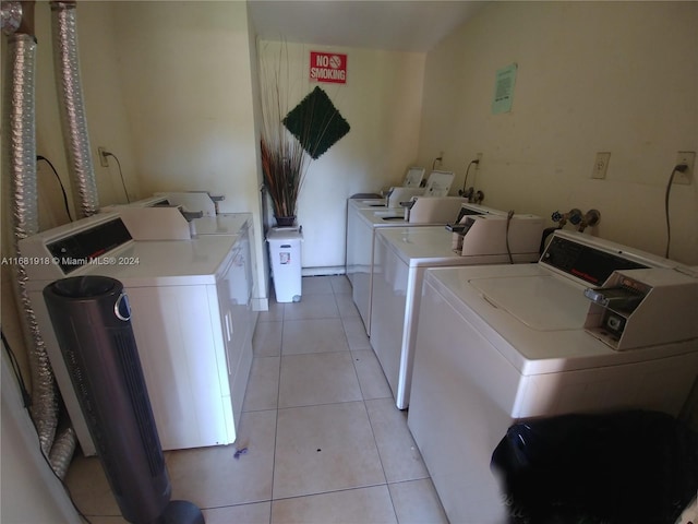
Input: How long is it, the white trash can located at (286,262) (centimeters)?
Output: approximately 56.6 cm
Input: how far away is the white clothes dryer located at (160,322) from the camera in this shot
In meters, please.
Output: approximately 1.448 m
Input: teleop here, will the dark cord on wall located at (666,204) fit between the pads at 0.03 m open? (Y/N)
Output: Y
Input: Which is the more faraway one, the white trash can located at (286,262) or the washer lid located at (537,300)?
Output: the white trash can
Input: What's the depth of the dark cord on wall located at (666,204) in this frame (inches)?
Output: approximately 54.4 in
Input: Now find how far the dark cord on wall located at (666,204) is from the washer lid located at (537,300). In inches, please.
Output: approximately 24.9 in
